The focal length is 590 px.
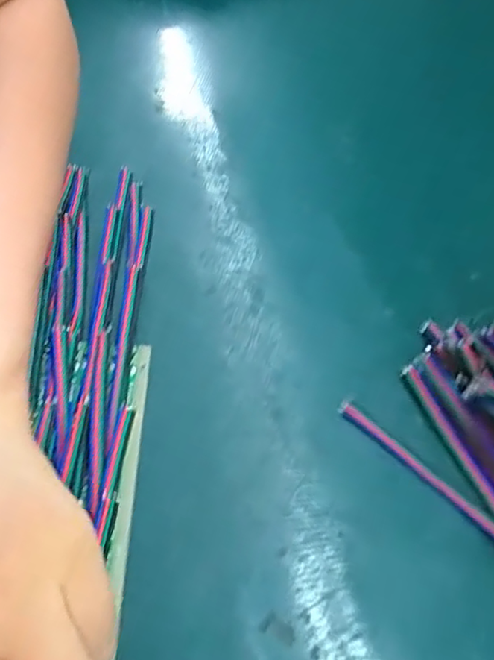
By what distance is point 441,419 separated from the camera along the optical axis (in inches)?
10.18

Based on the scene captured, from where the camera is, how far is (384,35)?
0.615 metres

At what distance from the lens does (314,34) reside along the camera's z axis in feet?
2.083

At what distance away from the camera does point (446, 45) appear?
607 millimetres

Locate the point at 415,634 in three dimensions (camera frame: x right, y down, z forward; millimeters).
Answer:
(58, 105, 232)

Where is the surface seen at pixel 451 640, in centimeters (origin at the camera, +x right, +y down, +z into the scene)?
(6.8, 10.4, 22.7)

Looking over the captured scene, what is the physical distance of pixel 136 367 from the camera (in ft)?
0.837

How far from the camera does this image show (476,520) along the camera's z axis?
0.789 feet

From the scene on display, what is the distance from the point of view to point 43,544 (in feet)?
0.526

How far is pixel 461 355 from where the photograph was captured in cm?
26.4

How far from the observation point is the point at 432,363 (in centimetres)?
26.7

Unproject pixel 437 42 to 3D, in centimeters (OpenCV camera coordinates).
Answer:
(19.7, -30.4, 60.5)
